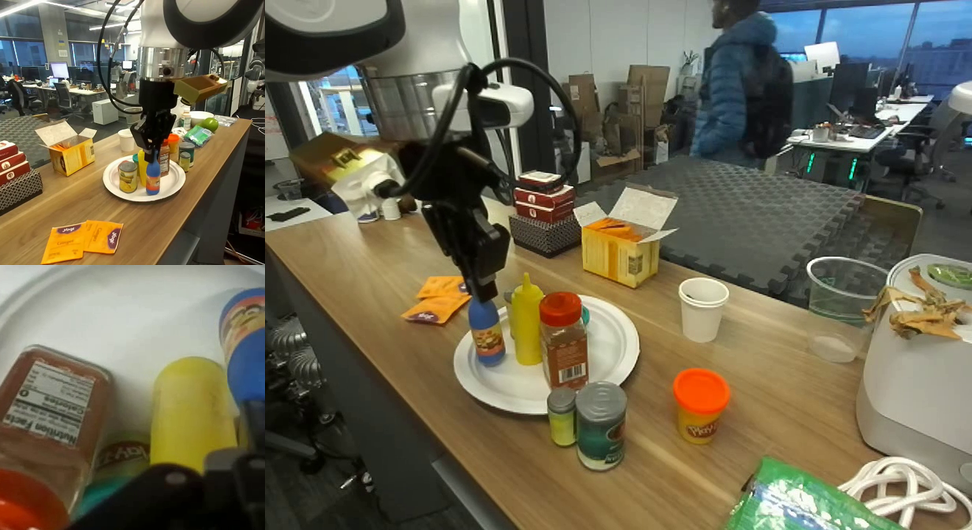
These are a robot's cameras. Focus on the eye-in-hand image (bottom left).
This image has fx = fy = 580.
Checking: how far is the red-capped spice bottle located at (52, 399) from the spot at pixel (102, 338)?
Answer:
4.5 cm
How far off is the spot at pixel (102, 338) from whoever took this picture?
Answer:
26.0 cm
Which is more close to camera, the spot at pixel (5, 282) or the spot at pixel (147, 491)?
Answer:
the spot at pixel (147, 491)
Is the spot at pixel (54, 528) nearer to the camera than the red-capped spice bottle located at (52, 399), or the other way round?
Answer:
the spot at pixel (54, 528)
the depth at the spot at pixel (184, 476)?
Answer:
12.1 cm
how far away is the spot at pixel (145, 460) from the camera in this shot
Answer:
25.4 cm
What distance separates the spot at pixel (117, 371) from the camera?
Answer:
26.7 cm
Find the real distance, not the image one, between the spot at pixel (145, 460) and the spot at pixel (147, 491).
Answer:
13.7 cm
